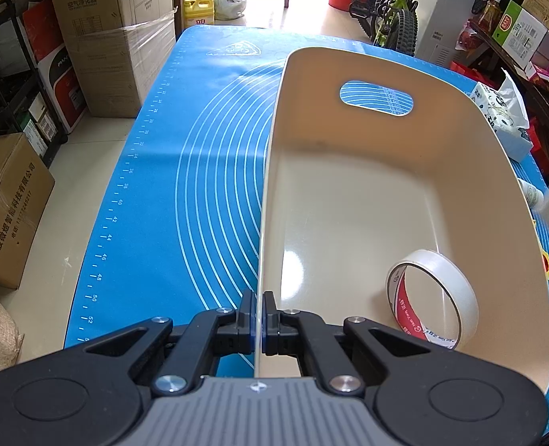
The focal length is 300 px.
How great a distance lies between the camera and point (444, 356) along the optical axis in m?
0.063

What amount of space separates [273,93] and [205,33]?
0.727 feet

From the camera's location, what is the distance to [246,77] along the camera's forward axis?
1.267 feet

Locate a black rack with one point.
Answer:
[0,85]

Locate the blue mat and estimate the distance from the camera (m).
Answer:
[199,164], 0.298 m

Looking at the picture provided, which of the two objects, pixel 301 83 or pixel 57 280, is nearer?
pixel 301 83

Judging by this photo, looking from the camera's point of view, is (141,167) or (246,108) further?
(246,108)

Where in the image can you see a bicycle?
(394, 9)

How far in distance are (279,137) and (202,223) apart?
4.60 inches

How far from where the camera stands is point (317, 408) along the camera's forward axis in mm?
51

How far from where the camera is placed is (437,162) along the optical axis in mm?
300

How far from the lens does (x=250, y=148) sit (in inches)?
12.48

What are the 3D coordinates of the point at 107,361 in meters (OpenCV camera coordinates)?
(-0.041, 0.034, 0.059)

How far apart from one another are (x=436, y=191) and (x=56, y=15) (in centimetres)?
105.3

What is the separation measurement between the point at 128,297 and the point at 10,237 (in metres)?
0.678

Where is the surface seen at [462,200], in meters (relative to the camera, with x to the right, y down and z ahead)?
(0.192, -0.023, 0.258)

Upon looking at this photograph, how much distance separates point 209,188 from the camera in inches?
11.24

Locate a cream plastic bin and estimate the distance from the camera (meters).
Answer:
(358, 157), 0.321 meters

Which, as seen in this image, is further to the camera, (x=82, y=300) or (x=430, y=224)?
(x=430, y=224)

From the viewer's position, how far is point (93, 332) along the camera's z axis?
0.202 m

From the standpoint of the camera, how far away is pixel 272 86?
15.00 inches
